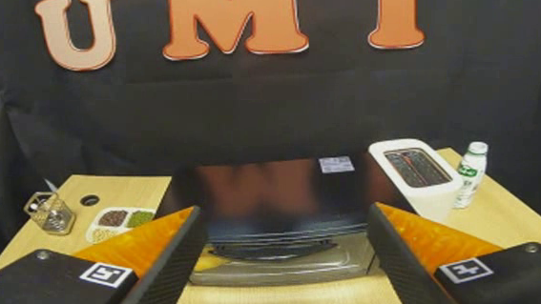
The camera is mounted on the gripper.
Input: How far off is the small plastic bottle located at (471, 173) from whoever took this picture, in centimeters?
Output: 59 cm
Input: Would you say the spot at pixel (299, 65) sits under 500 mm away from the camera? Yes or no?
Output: No
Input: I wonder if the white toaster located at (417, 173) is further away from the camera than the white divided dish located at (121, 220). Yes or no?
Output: No
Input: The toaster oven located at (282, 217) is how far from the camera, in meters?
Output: 0.43 m
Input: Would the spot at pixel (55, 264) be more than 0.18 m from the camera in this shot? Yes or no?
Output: No
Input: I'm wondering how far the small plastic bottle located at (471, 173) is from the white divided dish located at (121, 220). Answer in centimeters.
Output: 84 cm
